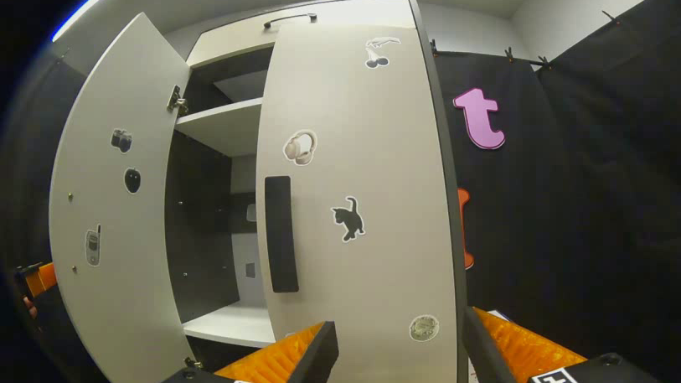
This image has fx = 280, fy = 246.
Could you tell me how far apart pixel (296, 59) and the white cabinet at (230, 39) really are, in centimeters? approx. 22.0 centimetres
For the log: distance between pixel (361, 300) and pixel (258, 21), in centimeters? approx. 65.9 centimetres
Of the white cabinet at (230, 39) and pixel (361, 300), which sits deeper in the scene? the white cabinet at (230, 39)
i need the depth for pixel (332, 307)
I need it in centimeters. approx. 31.6 centimetres
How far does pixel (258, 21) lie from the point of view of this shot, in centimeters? approx. 47.8 centimetres
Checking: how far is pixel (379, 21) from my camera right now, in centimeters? approx. 43.2 centimetres
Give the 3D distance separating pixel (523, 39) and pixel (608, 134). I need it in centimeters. approx. 142.0 centimetres
